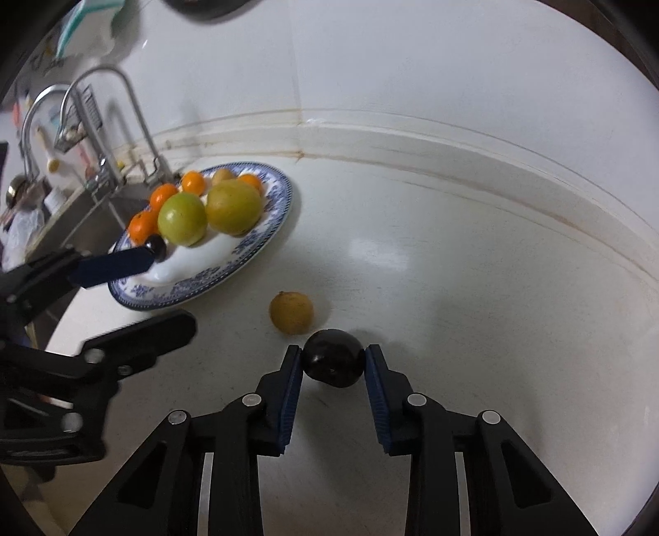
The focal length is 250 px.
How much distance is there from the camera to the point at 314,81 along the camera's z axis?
0.23 metres

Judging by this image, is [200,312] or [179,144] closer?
[200,312]

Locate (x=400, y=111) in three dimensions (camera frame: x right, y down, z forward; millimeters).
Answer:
(73, -186, 222)

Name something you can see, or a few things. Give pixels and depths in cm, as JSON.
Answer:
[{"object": "white counter", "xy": [453, 330], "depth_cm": 14.4}, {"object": "small yellow-brown fruit", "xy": [291, 311], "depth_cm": 13.8}, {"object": "dark plum", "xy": [334, 358], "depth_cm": 10.7}]

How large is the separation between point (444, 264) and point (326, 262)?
0.09 meters

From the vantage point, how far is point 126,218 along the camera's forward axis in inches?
12.25

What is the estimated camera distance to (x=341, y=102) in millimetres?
238

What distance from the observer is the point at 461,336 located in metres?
0.14

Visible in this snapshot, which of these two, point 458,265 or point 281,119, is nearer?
point 458,265

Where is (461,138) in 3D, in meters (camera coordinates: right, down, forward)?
(0.136, -0.154, 0.214)

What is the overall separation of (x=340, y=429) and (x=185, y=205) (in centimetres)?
20.2

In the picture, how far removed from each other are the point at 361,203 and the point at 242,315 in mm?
145

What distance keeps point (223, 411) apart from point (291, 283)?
0.380 ft

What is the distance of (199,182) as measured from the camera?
25.2 cm

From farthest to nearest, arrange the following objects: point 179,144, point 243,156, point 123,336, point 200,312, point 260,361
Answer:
point 179,144 > point 243,156 > point 200,312 > point 260,361 > point 123,336

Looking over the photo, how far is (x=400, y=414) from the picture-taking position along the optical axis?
0.233 ft

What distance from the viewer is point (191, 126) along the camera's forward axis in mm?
333

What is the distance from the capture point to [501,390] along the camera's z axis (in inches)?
4.58
